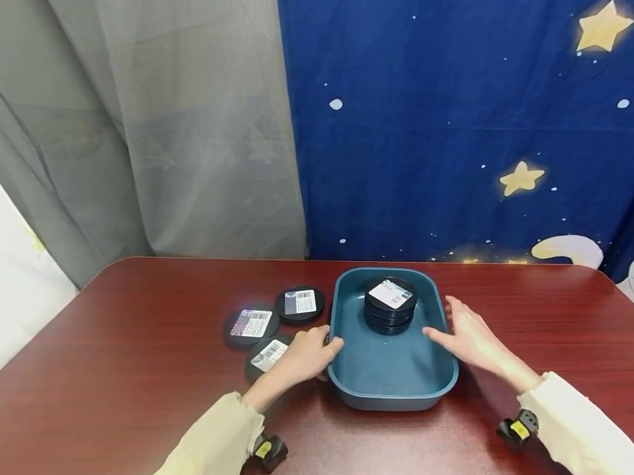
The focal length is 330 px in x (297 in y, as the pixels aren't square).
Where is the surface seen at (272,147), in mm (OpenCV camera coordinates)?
(-66, -155, 519)

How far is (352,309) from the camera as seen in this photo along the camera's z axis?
54.5 centimetres

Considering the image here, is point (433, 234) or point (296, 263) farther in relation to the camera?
point (296, 263)

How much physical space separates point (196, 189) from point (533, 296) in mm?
648

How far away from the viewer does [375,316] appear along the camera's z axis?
504 mm

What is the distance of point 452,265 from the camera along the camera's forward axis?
644mm

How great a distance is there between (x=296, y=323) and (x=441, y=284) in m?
0.29

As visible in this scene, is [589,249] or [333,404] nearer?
[333,404]

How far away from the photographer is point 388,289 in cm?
49.6

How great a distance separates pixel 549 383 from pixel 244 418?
30.5 cm

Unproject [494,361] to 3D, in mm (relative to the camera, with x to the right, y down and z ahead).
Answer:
(191, 150, 330)

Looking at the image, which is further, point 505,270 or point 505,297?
point 505,270

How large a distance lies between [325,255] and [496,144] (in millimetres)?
383

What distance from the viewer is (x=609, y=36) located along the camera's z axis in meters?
0.38

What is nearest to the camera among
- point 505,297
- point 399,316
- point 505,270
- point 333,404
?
point 333,404

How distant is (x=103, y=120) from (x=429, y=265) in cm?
66.9

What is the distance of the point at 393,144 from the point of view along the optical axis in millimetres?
493

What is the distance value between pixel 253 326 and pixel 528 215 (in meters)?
0.53

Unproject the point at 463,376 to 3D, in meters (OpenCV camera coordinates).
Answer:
(0.205, 0.217, 0.433)

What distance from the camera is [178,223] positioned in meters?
0.66

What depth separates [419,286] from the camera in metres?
0.53

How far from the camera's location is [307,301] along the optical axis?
1.794ft

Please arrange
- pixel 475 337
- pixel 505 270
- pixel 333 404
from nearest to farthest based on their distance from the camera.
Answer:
pixel 475 337, pixel 333 404, pixel 505 270
